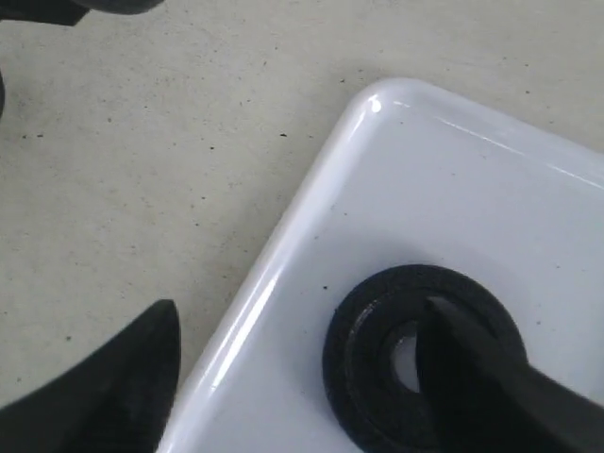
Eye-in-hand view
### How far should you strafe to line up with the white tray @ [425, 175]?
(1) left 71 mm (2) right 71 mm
(2)

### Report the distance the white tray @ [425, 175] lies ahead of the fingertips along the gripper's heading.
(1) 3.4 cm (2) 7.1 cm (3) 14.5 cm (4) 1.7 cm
(3)

